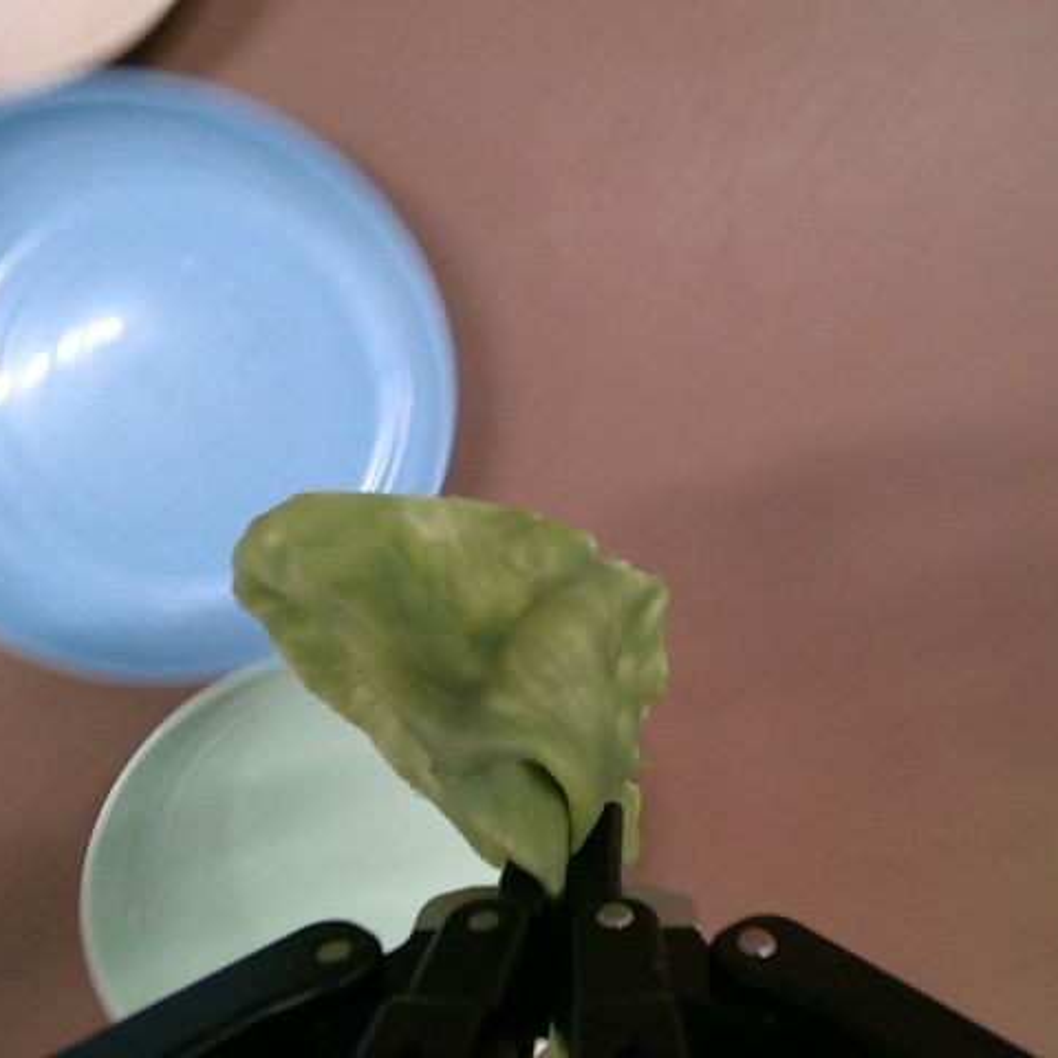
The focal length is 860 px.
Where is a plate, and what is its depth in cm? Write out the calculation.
Position in the image: (184, 329)
Opposite edges: (186, 80), (186, 679)
Size in pixels = 679 − 80 = 599 px
Physical size ≈ 20.3 cm
Depth = focal length × physical size ÷ size in pixels = 860 × 20.3 ÷ 599 = 29.1 cm
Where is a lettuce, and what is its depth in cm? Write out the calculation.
Position in the image: (468, 629)
Opposite edges: (338, 494), (632, 776)
Size in pixels = √((632 − 338)² + (776 − 494)²) = 407 px
Physical size ≈ 7.2 cm
Depth = focal length × physical size ÷ size in pixels = 860 × 7.2 ÷ 407 = 15.2 cm
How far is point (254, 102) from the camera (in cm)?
28.9
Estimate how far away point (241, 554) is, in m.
0.147
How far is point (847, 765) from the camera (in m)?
0.368
